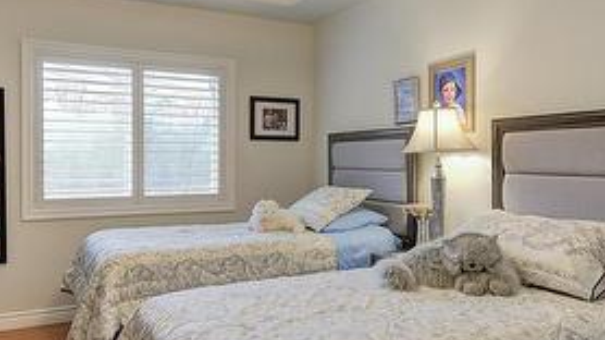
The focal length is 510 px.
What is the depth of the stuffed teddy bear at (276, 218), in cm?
339.3
